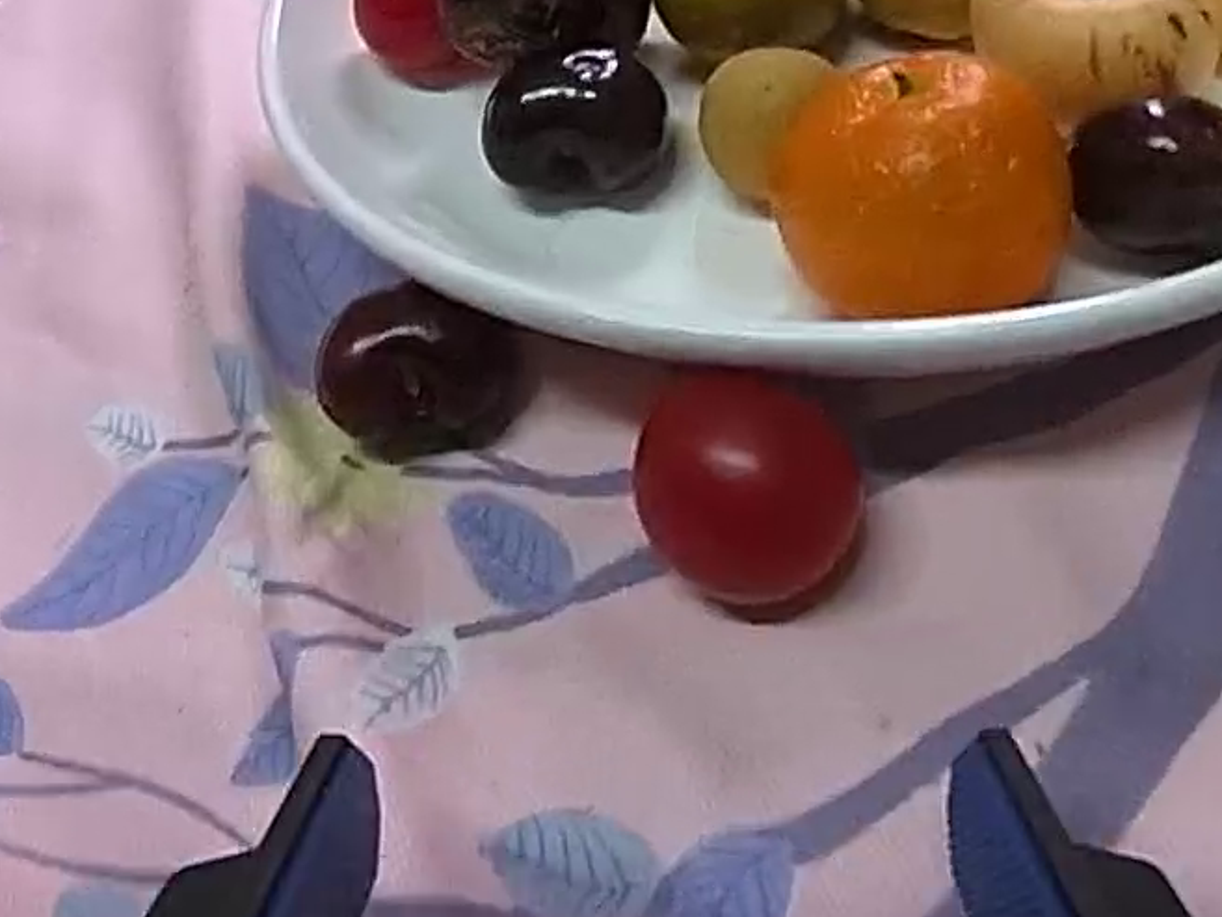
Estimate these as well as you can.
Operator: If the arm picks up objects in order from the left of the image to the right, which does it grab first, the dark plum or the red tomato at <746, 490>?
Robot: the dark plum
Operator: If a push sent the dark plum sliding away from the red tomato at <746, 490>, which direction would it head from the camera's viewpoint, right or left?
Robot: left
